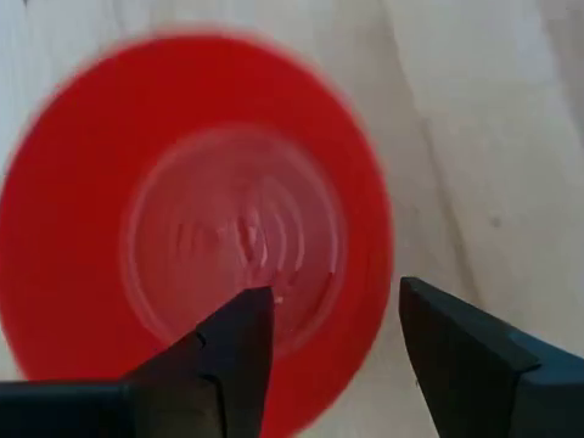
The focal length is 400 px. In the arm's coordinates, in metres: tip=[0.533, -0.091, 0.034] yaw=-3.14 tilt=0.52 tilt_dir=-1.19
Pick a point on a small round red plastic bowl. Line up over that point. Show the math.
Small round red plastic bowl: pixel (197, 101)
Spot straight below the gripper: (343, 288)
Gap right in the picture ≈ -0.049 m
Gap up in the picture ≈ 0.066 m
Picture right, in the arm's axes = (cos(yaw), sin(yaw)) = (cos(-3.14), sin(-3.14)) = (-1.000, -0.002)
Picture up, in the arm's axes = (-sin(yaw), cos(yaw)) = (0.002, -1.000)
Move = gap right · picture right + gap up · picture up = -0.049 · (-1.000, -0.002) + 0.066 · (0.002, -1.000) = (0.049, -0.066) m
New position = tip + move = (0.533, -0.091) + (0.049, -0.066) = (0.582, -0.157) m
Distance to move = √(0.049² + (-0.066)²) = 0.082 m
Lined up already (within 0.02 m)? 0.082 ≥ 0.02, so no
